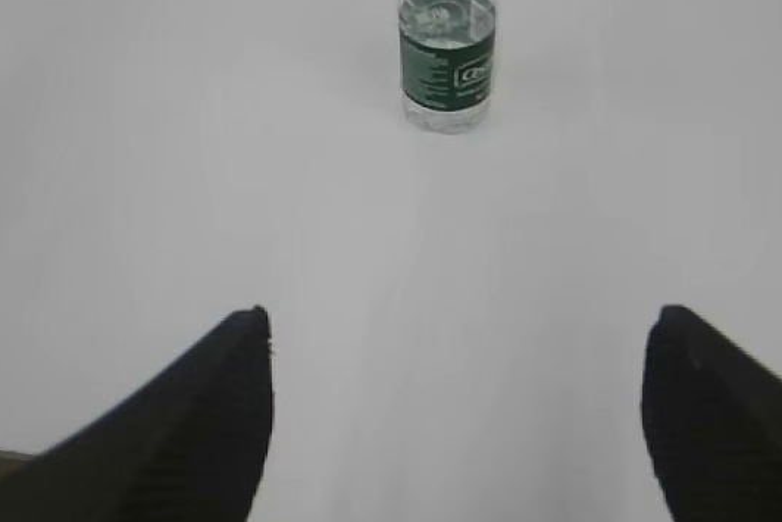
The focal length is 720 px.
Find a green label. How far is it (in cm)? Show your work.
Position in the image: (447, 21)
Endpoints: (402, 48), (494, 48)
Size in the image = 494 - 402 = 92 px
Real size ≈ 5.4 cm
Depth = focal length · real size / size in the image = 720 · 5.4 / 92 = 42.3 cm
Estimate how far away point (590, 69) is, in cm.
50.2
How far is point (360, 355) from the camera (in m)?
0.376
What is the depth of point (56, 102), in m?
0.485
